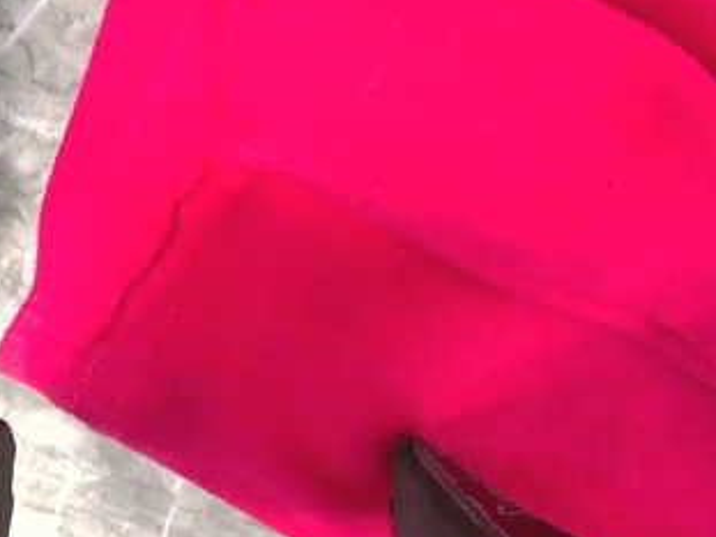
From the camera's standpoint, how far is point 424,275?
0.142 meters

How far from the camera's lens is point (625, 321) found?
14.0cm

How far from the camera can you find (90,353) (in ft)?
0.496

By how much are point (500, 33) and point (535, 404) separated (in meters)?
0.057

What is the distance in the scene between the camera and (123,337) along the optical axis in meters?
0.150

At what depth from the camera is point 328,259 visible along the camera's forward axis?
0.469 ft

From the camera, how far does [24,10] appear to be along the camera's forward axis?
137mm

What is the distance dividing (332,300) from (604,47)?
0.053 meters

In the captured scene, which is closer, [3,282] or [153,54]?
[153,54]

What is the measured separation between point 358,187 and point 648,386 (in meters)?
0.054

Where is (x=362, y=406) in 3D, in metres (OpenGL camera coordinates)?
(0.001, -0.023, -0.149)

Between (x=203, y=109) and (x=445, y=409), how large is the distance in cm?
6.1

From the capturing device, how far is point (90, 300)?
148mm

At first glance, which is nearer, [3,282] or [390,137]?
[390,137]

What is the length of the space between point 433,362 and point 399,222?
0.079ft

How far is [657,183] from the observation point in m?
0.133

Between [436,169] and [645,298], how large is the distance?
36 mm

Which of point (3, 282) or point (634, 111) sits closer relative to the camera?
point (634, 111)

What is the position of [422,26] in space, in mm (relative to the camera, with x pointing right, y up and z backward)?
(8, 33, -128)

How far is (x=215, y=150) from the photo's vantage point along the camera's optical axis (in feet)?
0.454

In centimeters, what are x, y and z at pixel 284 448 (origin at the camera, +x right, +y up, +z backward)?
(-1.3, -3.1, -15.3)
